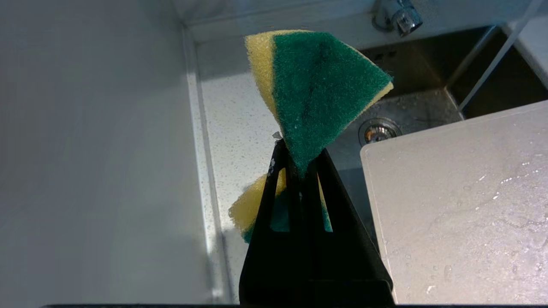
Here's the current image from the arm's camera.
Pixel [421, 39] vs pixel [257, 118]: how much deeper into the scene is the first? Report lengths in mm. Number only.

82

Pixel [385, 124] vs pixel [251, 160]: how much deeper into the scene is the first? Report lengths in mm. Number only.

273

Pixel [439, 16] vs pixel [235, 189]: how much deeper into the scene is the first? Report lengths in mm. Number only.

157

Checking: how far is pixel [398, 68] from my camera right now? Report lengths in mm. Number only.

679

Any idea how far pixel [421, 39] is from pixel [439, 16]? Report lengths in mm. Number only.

81

